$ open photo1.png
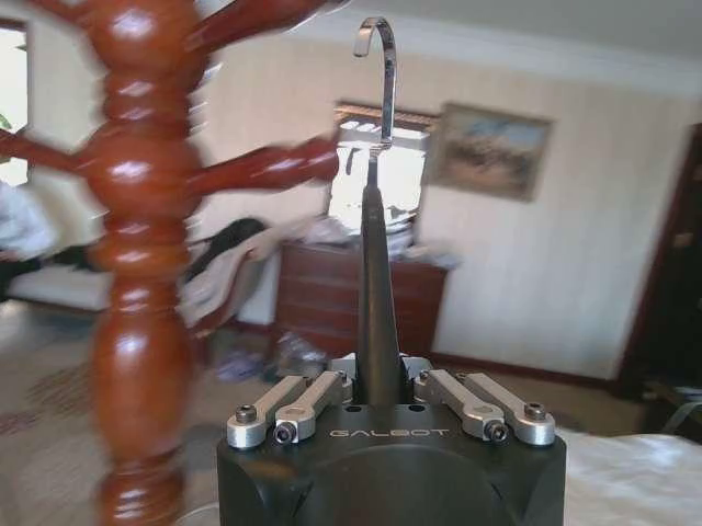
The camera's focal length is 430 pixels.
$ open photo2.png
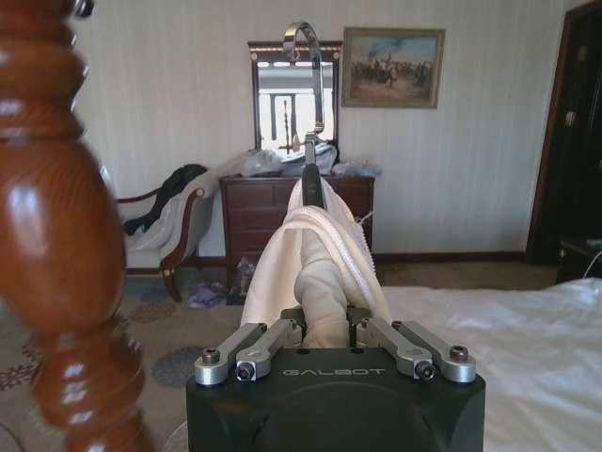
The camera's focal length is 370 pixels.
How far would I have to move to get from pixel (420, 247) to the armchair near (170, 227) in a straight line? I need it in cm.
Approximately 224 cm.

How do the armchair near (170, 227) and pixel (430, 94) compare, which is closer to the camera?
The armchair near (170, 227) is closest.

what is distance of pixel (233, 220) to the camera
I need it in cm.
About 290 cm from the camera.

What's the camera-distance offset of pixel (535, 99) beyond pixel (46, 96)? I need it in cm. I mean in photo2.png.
295 cm, approximately.

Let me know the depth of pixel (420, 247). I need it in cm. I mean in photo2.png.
351 cm, roughly.

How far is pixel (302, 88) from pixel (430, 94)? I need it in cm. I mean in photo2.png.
I'd say 109 cm.

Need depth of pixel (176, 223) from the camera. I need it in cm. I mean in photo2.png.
I'd estimate 265 cm.

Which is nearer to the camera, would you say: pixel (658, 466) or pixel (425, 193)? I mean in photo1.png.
That would be pixel (658, 466).

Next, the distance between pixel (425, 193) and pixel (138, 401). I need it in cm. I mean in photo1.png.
Looks like 315 cm.

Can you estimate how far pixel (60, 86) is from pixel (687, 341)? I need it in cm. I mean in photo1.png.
Around 509 cm.

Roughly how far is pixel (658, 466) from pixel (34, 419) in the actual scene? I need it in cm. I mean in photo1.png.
It comes to 266 cm.

